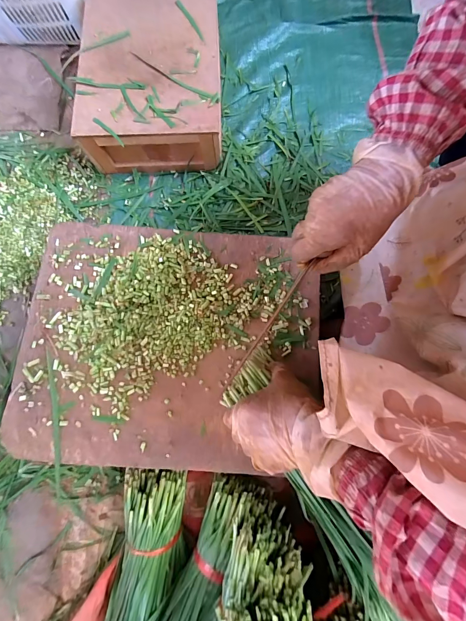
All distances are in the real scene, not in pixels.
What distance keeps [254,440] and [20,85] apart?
92.8 cm

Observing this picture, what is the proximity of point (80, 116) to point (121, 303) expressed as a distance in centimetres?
36.2

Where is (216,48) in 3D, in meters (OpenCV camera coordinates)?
(-0.033, -0.523, 0.495)

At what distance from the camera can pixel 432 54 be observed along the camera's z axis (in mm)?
215

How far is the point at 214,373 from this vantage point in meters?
0.43

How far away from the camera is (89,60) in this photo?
1.596 feet

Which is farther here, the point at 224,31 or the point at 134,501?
the point at 224,31

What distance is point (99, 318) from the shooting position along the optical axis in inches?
16.82

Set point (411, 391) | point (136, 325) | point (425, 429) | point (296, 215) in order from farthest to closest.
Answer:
point (296, 215)
point (136, 325)
point (411, 391)
point (425, 429)

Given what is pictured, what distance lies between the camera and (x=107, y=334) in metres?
0.43

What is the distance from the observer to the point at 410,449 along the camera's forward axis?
204 millimetres

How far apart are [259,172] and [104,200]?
34.5cm

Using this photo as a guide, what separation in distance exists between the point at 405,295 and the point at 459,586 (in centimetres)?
29.7

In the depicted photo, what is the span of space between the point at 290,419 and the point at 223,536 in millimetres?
277

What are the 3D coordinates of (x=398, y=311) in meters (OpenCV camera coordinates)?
(0.216, -0.007, 0.395)

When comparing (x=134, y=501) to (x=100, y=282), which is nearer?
(x=100, y=282)

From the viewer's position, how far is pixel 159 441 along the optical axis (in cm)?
43.1

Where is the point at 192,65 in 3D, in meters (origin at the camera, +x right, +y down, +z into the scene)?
(-0.079, -0.476, 0.488)

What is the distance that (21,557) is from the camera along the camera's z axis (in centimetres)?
57.9

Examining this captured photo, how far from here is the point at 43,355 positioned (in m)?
0.44

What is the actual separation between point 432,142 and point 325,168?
0.41m

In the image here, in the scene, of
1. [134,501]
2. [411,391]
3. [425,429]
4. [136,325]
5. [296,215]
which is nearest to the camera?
[425,429]

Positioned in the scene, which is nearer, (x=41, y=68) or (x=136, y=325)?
(x=136, y=325)
